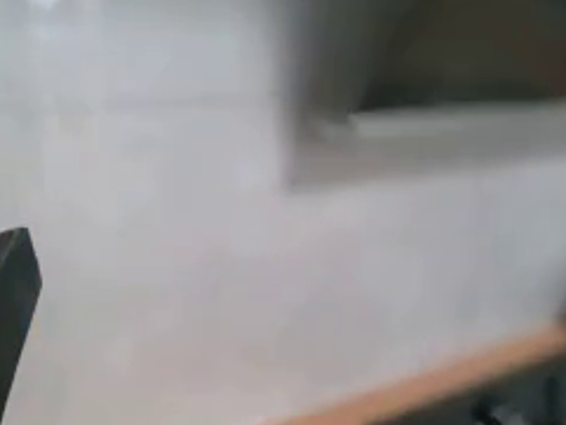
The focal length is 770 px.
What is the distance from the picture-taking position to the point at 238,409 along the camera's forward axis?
955mm

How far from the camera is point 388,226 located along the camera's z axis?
1.043 meters

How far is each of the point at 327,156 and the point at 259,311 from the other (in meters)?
0.206

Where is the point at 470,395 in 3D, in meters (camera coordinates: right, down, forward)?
(0.274, 0.269, 1.099)

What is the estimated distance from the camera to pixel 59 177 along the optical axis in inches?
28.45

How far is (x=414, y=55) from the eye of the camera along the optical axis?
31.64 inches

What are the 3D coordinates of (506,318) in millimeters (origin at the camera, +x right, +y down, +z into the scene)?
(385, 185, 1318)

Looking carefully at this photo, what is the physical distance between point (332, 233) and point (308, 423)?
25.8cm

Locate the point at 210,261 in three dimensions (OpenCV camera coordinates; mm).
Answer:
(-83, 57, 862)

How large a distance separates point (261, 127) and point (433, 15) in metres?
0.215

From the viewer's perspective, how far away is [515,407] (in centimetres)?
108.1

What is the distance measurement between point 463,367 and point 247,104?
61.4 centimetres

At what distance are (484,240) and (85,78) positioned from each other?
2.348ft

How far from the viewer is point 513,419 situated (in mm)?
1045

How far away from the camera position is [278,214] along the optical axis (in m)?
0.909

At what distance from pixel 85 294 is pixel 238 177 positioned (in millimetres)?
212

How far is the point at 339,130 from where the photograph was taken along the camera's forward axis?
3.018 ft

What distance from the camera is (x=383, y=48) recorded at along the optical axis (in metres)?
0.775
